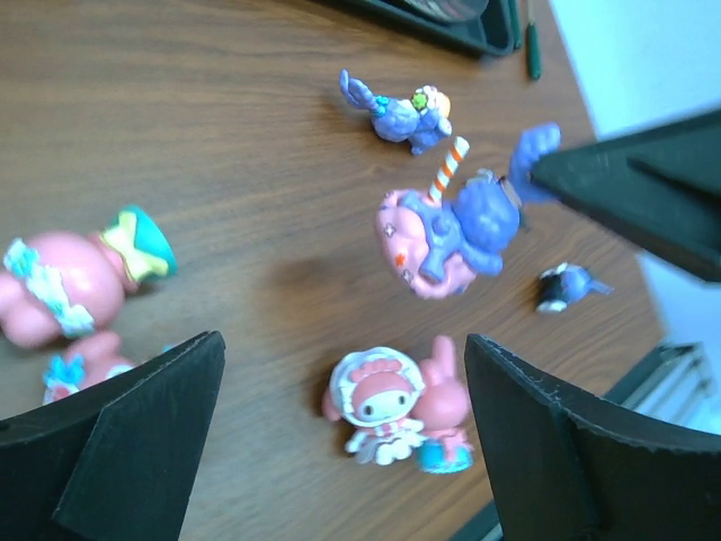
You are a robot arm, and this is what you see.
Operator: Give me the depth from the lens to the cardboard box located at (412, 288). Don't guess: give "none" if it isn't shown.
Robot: none
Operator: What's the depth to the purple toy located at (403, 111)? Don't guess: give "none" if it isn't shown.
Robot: 30.4 cm.
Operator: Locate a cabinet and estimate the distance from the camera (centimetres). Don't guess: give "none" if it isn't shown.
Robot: none
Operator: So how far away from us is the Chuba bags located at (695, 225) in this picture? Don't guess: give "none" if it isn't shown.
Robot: none
